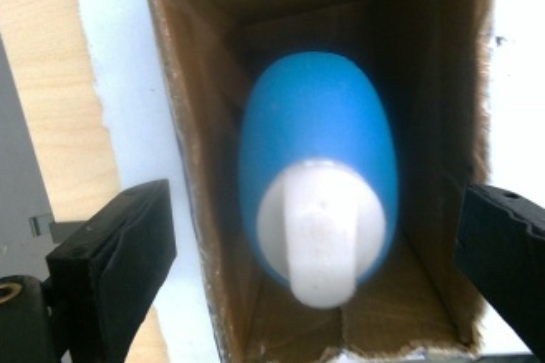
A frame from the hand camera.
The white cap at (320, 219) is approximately 3.2 cm in width.
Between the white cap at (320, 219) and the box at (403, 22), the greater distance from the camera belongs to the box.
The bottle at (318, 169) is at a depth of 9.1 cm.
